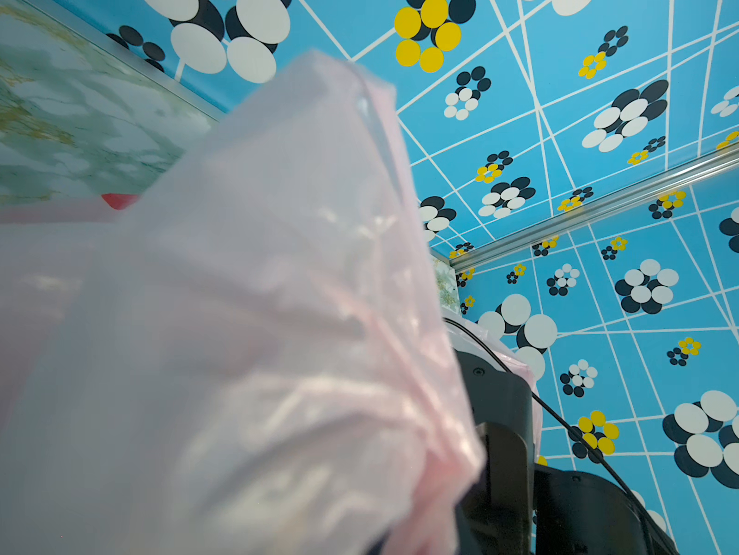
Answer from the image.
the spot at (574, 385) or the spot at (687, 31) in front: spot at (687, 31)
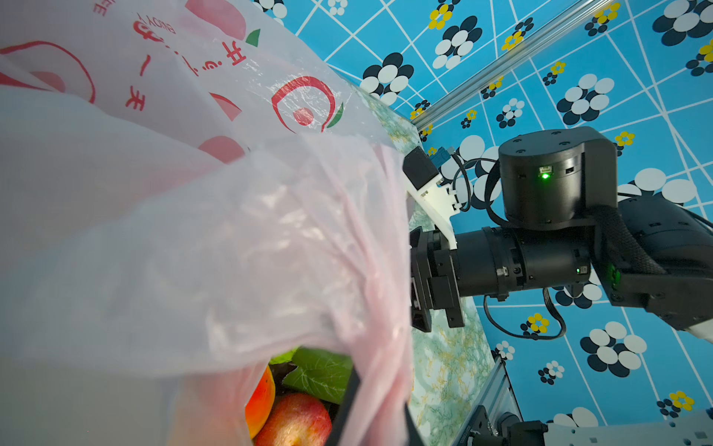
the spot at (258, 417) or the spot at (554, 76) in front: spot at (258, 417)
